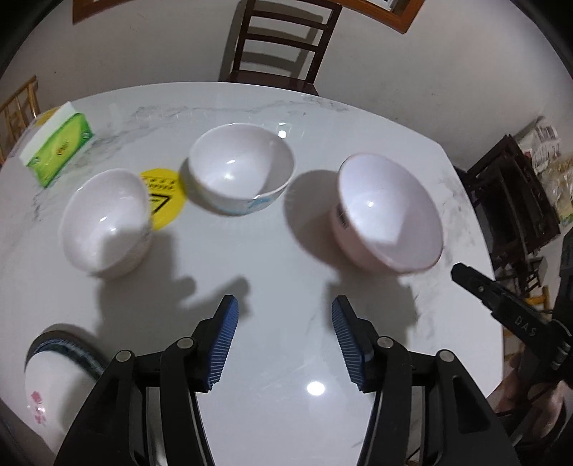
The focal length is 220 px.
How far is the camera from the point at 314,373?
7.94 inches

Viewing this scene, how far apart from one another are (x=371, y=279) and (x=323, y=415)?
175 millimetres

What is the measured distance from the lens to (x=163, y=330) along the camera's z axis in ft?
0.601

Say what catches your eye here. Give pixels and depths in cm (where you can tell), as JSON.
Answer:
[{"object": "dark wooden chair", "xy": [283, 43]}, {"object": "ribbed white bowl", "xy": [106, 222], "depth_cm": 20.2}, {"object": "white marble table", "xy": [287, 258], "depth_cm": 24.7}, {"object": "dark cabinet", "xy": [516, 201]}, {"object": "large pink bowl", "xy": [389, 212], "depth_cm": 29.4}, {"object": "yellow warning sticker", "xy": [163, 195], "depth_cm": 24.1}]

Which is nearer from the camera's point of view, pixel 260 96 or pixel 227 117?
pixel 227 117

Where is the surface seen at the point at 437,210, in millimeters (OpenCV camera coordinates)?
(193, -42, 231)

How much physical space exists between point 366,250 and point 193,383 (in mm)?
167

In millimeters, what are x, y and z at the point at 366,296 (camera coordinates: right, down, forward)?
(98, 64, 251)

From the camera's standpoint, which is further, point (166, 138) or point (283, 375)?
point (166, 138)

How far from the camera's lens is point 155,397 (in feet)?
0.496

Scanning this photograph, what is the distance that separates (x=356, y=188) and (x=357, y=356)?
242mm

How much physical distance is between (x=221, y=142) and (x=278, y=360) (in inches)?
9.83

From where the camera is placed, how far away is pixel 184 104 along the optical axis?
32.0 cm

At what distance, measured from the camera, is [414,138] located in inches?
18.57

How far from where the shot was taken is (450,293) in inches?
11.45

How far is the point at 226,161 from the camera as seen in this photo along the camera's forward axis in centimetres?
26.0

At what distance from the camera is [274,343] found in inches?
8.11

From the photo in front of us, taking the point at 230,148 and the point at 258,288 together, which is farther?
the point at 230,148
